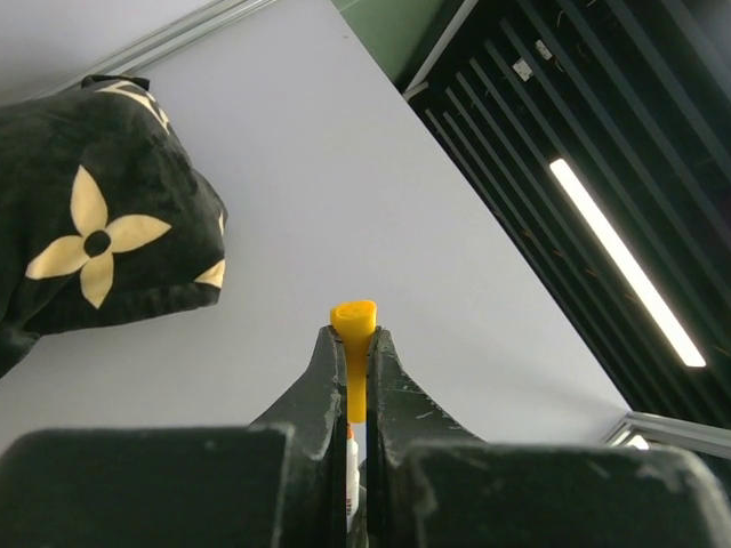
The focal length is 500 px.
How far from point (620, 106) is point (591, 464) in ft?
7.580

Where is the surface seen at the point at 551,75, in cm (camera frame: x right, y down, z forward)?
(79.7, -85.2, 211.8)

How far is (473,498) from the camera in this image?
36 millimetres

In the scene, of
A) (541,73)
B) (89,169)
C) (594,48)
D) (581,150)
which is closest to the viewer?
(89,169)

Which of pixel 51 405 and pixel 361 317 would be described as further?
pixel 51 405

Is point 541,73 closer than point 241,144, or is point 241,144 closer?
point 241,144

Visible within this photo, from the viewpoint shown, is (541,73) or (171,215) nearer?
(171,215)

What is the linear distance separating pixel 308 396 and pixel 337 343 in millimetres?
35

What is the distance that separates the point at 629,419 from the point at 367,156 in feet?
2.217

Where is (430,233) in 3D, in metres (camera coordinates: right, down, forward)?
(0.113, -0.071, 0.872)

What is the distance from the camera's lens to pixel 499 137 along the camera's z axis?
8.358ft

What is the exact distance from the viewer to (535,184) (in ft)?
8.376

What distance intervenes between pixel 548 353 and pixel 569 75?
5.144ft

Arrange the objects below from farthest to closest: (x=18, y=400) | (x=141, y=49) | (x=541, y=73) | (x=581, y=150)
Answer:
(x=581, y=150)
(x=541, y=73)
(x=141, y=49)
(x=18, y=400)

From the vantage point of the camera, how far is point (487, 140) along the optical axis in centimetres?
264.9

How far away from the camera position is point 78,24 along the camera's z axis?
0.689m

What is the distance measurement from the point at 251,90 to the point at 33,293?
0.474 metres

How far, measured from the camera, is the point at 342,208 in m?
0.843

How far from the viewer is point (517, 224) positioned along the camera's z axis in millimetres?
2864

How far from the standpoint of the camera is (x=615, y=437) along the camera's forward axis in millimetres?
892

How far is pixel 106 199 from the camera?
0.591 m

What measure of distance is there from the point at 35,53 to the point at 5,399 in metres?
0.496

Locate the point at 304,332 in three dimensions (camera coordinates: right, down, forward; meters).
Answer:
(-0.100, 0.096, 0.806)
